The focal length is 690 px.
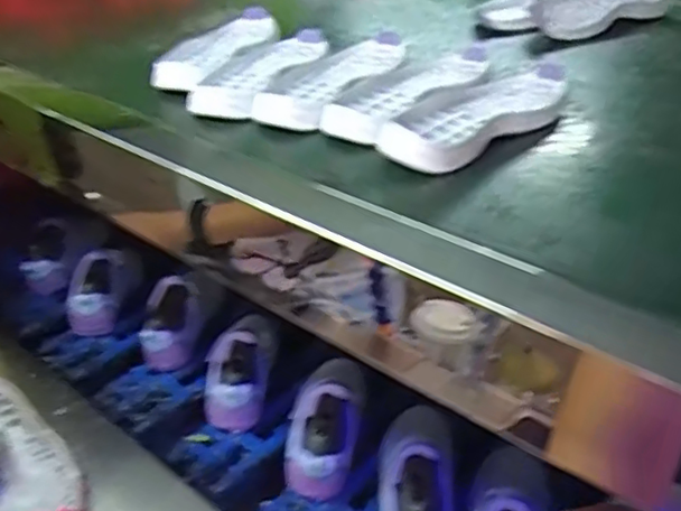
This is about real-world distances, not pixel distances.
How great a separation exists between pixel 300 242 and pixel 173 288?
0.313m

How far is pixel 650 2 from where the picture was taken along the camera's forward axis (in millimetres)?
797

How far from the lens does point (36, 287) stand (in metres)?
1.031

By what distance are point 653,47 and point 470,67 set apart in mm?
220

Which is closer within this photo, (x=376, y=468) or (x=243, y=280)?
(x=376, y=468)

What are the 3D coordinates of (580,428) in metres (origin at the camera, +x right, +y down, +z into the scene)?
(0.159, 0.115, 0.452)

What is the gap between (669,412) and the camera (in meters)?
0.420

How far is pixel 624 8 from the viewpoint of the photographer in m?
0.784

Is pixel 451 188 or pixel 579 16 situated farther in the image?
pixel 579 16

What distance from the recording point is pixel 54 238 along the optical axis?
1.068 m

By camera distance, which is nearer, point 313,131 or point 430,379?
point 313,131

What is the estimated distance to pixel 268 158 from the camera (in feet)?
1.895

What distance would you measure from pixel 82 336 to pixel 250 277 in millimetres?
267

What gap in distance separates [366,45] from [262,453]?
0.460 metres

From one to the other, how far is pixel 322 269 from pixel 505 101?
64.5 centimetres

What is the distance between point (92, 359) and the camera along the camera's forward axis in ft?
3.156

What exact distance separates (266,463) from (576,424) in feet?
1.384

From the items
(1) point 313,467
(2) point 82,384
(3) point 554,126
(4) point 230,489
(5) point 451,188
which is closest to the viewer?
(5) point 451,188

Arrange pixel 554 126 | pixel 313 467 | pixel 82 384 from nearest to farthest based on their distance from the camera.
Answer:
pixel 554 126 → pixel 313 467 → pixel 82 384

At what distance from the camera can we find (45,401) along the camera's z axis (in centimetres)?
84.4

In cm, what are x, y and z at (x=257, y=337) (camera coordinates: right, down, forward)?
(-10.0, 9.9, 84.1)

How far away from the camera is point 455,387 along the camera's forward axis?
2.631ft

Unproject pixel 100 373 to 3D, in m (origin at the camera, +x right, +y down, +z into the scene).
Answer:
(-0.322, 0.159, 0.952)
